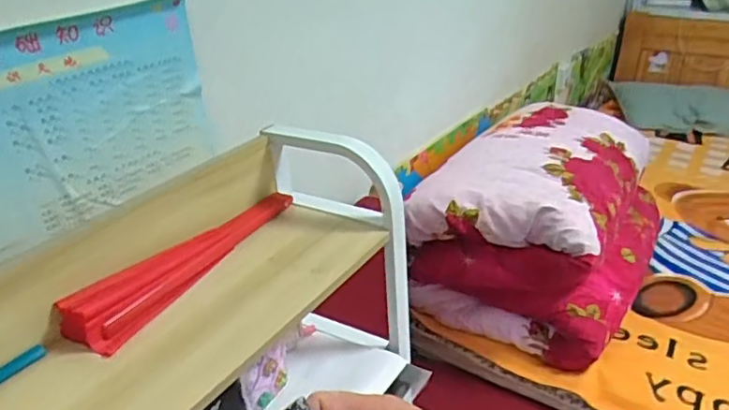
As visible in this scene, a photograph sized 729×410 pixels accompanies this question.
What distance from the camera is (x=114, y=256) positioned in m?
0.701

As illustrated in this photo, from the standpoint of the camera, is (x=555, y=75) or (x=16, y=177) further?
(x=555, y=75)

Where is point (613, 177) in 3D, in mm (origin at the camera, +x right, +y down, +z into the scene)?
(581, -65, 1401)

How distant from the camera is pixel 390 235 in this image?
75.6cm

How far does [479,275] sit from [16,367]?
0.968m

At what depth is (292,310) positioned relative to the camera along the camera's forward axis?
2.071 feet

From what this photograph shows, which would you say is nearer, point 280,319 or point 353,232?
point 280,319

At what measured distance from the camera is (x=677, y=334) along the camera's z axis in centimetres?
138.4

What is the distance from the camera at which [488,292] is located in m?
1.353

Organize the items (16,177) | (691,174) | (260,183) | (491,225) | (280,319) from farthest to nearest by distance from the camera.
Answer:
(691,174)
(491,225)
(260,183)
(16,177)
(280,319)

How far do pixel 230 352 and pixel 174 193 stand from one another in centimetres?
25.4

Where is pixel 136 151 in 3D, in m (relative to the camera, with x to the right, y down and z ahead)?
(-0.319, -0.075, 0.839)

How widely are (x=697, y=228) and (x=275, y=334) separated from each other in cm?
172.3

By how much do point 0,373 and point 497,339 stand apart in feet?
3.490

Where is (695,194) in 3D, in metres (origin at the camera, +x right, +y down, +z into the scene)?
(1.140, -0.037, 2.066)

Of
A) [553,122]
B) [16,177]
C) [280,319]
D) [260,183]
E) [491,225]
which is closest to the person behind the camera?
[280,319]

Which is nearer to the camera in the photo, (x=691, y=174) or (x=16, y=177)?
(x=16, y=177)

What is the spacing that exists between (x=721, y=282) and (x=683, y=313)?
0.229 meters

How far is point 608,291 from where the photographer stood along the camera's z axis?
1.338 m

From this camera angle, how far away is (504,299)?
1331 mm

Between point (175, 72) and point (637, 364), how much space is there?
110.3 cm

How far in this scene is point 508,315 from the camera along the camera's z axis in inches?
53.37

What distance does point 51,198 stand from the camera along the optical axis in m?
0.750
